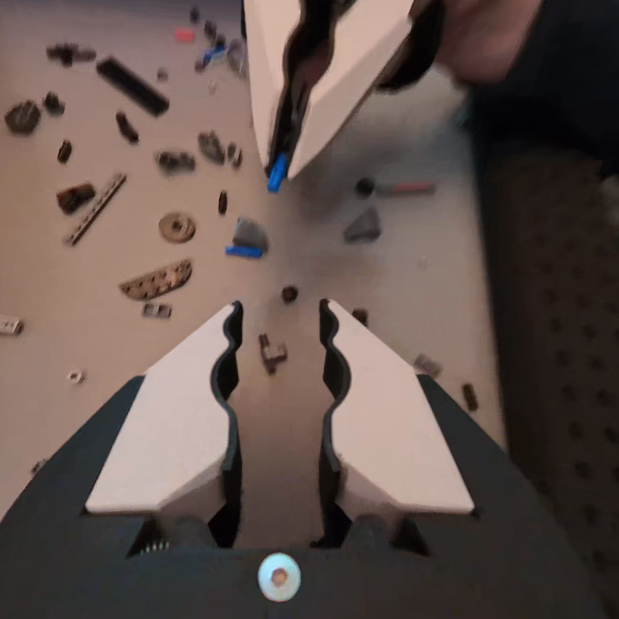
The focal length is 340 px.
Compute the depth of the point at (x=62, y=171) in camera coordinates. Measure in inches. Format: JSON
Answer: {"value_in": 9.2}
between the point at (x=289, y=86) and the point at (x=567, y=76) which is further from camera
Format: JSON
Answer: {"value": "point at (x=567, y=76)"}
Let me know whether the point at (x=320, y=57) is farther from the camera than 20 in. Format: JSON
Answer: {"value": false}
